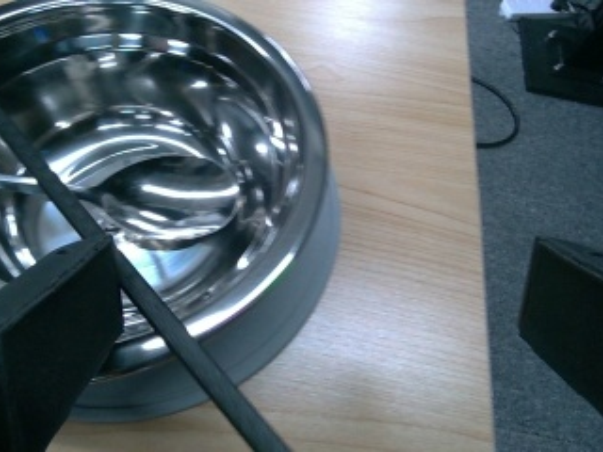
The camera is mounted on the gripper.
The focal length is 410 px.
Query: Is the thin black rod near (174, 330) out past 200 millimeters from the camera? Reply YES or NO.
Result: NO
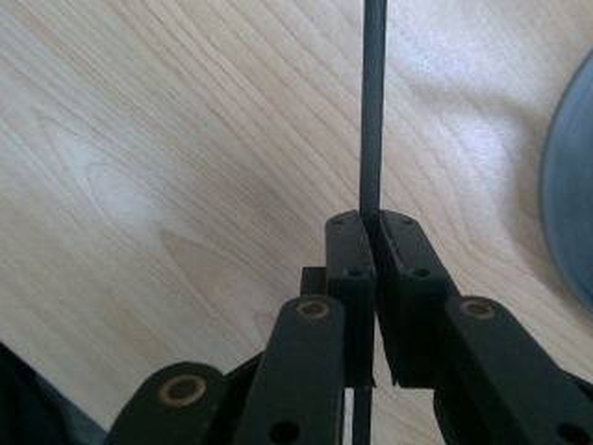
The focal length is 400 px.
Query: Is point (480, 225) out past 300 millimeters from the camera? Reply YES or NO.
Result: NO
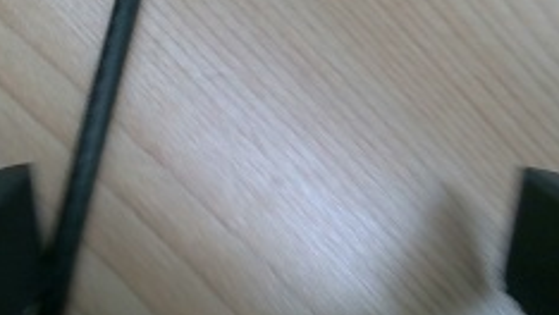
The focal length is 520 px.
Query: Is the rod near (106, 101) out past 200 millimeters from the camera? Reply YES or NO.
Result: NO
